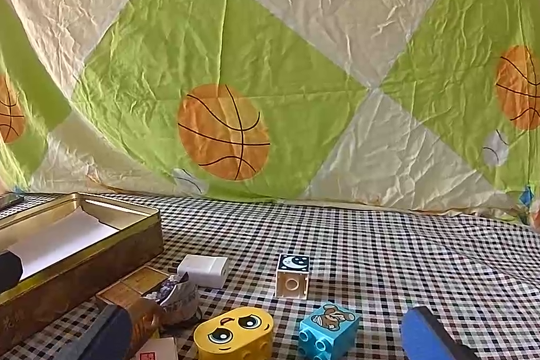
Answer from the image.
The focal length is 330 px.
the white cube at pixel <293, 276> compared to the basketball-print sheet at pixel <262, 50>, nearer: white cube
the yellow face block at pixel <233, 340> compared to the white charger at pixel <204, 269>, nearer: yellow face block
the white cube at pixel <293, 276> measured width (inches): 1.3
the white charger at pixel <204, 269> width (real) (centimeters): 3.5
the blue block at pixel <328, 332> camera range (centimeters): 22.1
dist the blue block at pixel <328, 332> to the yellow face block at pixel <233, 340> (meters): 0.067
